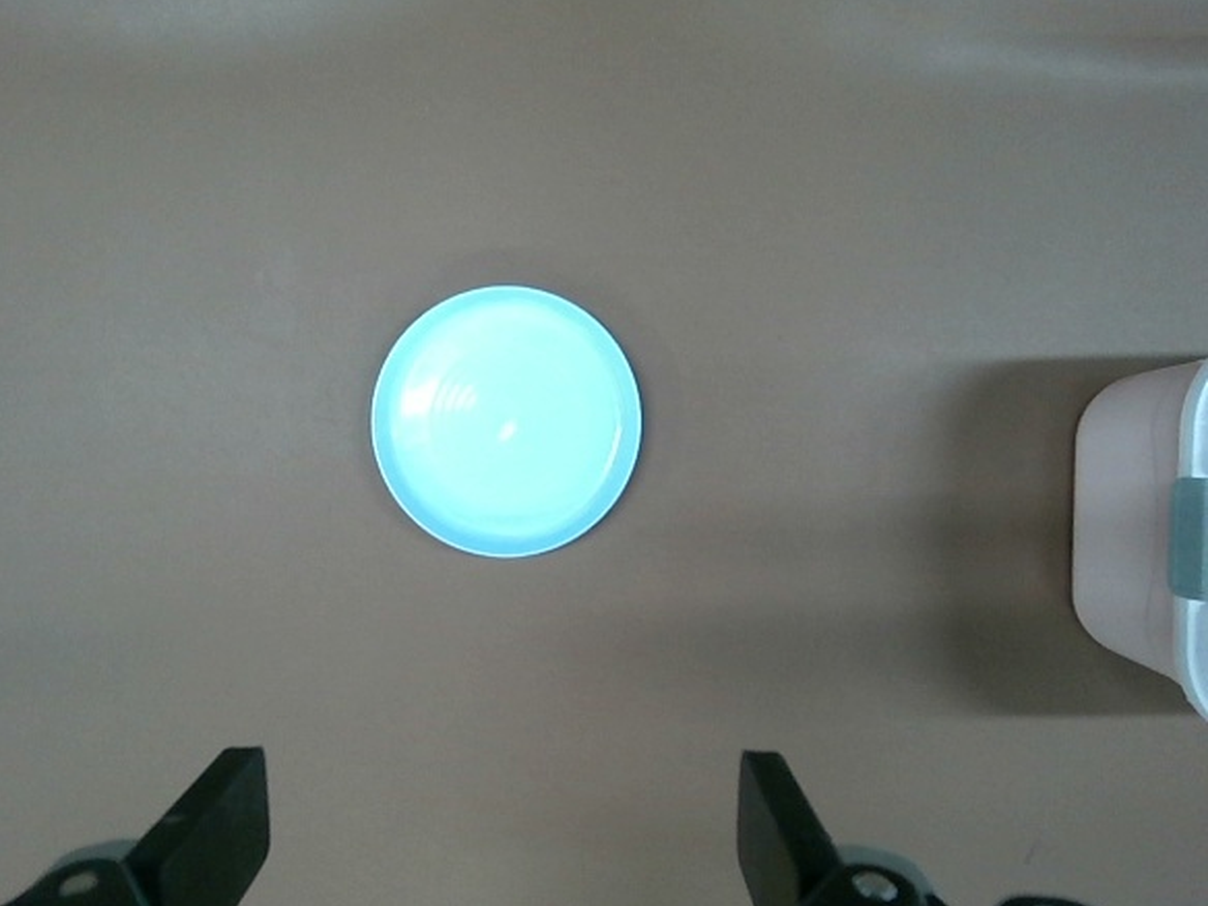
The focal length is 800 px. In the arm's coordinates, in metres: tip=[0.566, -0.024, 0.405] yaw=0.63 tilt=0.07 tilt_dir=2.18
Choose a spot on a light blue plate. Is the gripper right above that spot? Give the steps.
Light blue plate: at (507, 412)
Spot straight below the gripper: (539, 567)
Gap right in the picture ≈ -0.019 m
Gap up in the picture ≈ 0.110 m
Picture right, in the arm's axes = (cos(yaw), sin(yaw)) = (cos(0.63), sin(0.63)) = (0.808, 0.589)
Picture up, in the arm's axes = (-sin(yaw), cos(yaw)) = (-0.589, 0.808)
Move = gap right * picture right + gap up * picture up = -0.019 * (0.808, 0.589) + 0.110 * (-0.589, 0.808) = (-0.080, 0.078) m
Target = tip + move = (0.566, -0.024) + (-0.080, 0.078) = (0.486, 0.054) m
Length of the move = sqrt((-0.080)^2 + 0.078^2) = 0.112 m
Lined up (within 0.02 m)? 0.112 >= 0.02, so no
